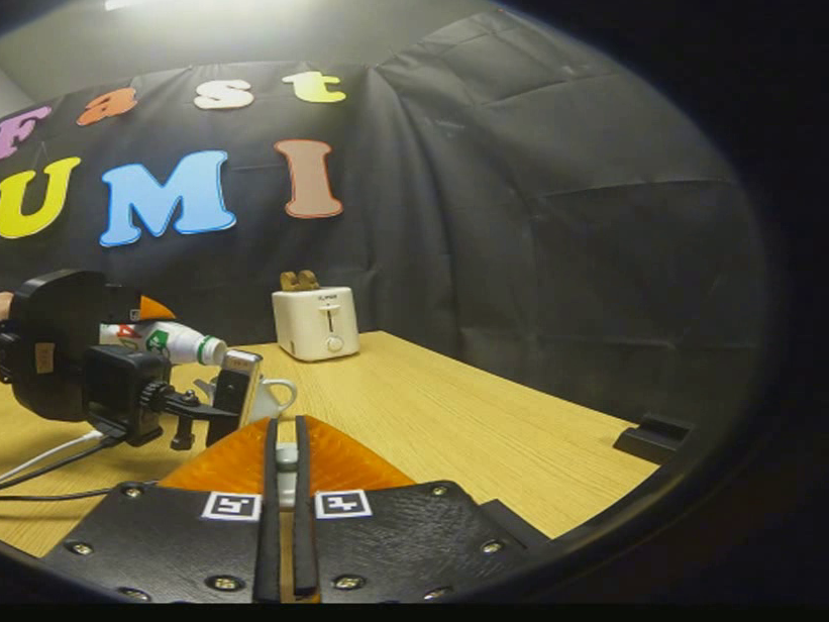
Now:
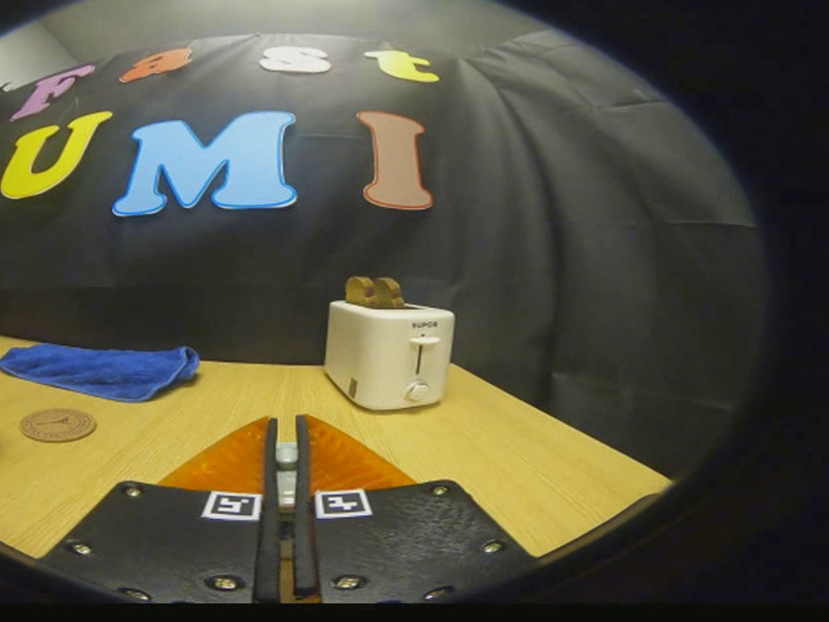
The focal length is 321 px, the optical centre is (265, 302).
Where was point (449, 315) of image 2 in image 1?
[347, 289]
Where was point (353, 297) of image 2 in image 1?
[285, 287]
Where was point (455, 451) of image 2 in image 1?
[359, 373]
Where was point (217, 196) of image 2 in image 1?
[178, 225]
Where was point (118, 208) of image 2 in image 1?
[104, 241]
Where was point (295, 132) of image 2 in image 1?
[229, 167]
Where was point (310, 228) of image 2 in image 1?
[250, 241]
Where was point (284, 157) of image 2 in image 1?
[222, 189]
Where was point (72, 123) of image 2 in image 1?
[47, 168]
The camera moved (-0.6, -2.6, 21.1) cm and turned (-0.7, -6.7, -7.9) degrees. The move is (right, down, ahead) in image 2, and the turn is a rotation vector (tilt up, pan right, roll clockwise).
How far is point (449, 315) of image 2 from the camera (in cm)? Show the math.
Match in image 1: (347, 289)
Lens distortion: too large to triangulate
Estimated depth ≈ 35.3 cm
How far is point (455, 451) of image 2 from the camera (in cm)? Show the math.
Match in image 1: (359, 373)
Lens distortion: too large to triangulate
Estimated depth ≈ 24.7 cm
